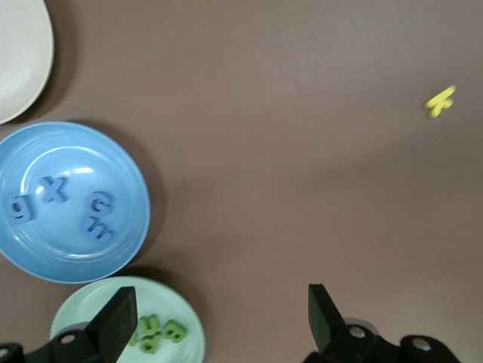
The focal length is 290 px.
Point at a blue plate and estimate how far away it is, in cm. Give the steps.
Pixel: (74, 197)
Opposite edges: (75, 124), (75, 283)
Apparent size = 283 - 124 = 159 px
Real size: about 19.5 cm
Depth = focal length * real size / apparent size = 290 * 19.5 / 159 = 35.6 cm
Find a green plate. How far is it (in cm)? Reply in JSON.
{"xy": [156, 299], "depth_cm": 39.3}
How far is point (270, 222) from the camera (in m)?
0.383
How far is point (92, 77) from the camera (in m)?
0.340
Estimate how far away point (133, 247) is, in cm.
35.8
